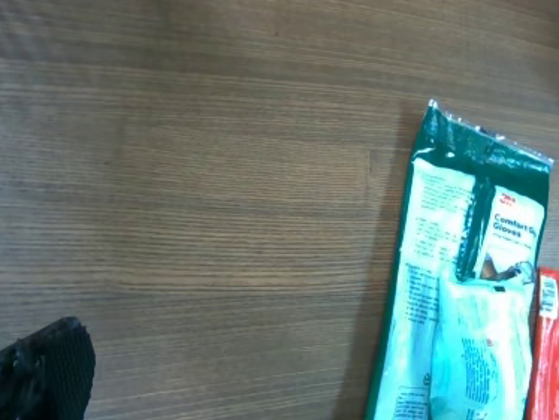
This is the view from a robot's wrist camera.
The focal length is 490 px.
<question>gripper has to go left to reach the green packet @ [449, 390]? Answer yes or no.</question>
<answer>No</answer>
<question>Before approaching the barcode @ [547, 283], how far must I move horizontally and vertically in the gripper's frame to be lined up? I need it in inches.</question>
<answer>Right by 6 inches; down by 7 inches</answer>
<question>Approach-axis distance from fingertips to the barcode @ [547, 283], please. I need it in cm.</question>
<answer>24 centimetres</answer>
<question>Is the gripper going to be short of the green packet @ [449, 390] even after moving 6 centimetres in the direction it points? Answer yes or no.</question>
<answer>Yes</answer>
